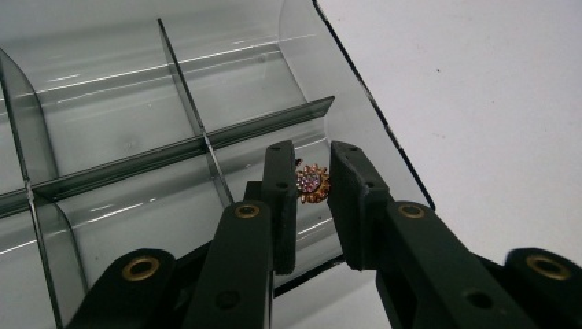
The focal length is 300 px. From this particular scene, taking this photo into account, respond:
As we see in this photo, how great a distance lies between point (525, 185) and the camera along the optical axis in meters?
0.176

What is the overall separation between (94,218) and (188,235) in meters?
0.037

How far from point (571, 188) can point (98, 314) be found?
247 mm

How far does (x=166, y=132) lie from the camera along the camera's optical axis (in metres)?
0.136

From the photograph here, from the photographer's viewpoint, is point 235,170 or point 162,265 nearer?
point 162,265

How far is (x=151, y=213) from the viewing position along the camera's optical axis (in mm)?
124

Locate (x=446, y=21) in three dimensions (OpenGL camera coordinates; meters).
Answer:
(0.110, 0.102, -0.209)

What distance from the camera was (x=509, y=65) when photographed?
0.209 metres

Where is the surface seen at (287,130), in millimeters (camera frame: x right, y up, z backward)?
(-2, 17, -150)

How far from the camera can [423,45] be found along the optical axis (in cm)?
19.5

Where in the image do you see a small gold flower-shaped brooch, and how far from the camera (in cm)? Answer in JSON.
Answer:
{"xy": [312, 184], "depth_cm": 10.4}

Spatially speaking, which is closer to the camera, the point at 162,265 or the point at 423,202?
the point at 162,265

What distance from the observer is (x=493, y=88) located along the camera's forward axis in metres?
0.197

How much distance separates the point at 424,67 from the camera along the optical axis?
0.188 metres

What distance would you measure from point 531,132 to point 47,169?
10.35 inches

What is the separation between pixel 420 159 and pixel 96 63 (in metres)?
0.171

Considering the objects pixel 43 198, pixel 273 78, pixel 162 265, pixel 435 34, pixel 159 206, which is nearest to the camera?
pixel 162 265

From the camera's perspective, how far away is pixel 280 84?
159 mm
